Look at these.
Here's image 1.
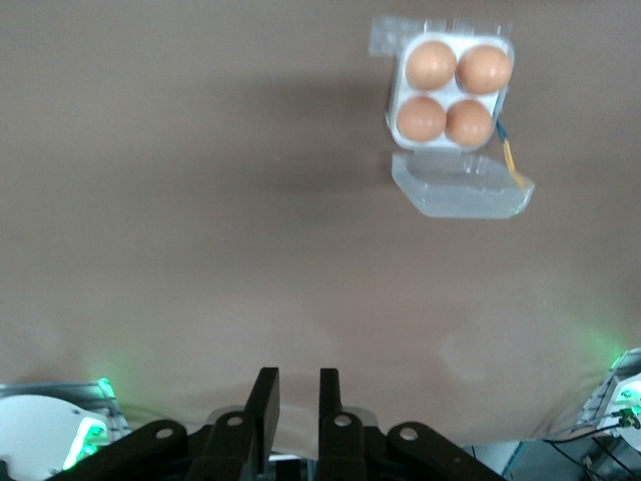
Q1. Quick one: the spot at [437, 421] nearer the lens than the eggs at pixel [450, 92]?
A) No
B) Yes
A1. A

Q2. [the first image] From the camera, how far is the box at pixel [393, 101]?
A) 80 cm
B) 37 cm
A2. B

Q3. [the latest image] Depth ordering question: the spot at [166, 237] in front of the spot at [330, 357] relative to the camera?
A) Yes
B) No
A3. A

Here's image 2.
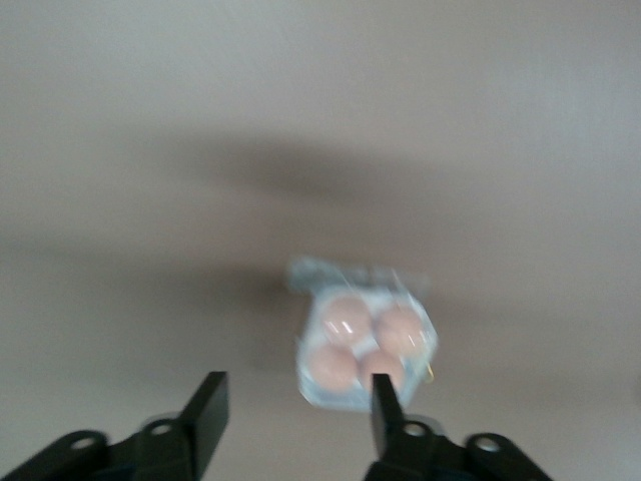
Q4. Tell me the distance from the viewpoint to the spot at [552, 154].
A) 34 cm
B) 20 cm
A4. A

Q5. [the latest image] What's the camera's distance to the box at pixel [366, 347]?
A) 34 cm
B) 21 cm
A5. A

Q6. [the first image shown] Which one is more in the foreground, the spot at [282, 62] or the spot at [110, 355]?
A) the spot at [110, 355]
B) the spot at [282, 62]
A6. B

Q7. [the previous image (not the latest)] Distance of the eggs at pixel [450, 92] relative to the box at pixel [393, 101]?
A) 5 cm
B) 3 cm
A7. A

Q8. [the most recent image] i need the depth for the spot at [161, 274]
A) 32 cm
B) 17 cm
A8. A

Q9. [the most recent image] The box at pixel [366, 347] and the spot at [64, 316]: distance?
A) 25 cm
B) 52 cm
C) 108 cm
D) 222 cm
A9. A

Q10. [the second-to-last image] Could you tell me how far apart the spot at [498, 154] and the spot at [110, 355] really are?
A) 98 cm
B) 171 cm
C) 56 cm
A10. C

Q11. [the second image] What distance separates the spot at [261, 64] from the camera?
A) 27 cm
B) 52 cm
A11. A

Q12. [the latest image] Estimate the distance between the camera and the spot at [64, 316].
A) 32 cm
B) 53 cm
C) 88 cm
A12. A

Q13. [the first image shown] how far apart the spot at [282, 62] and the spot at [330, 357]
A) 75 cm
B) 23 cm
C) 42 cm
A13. C

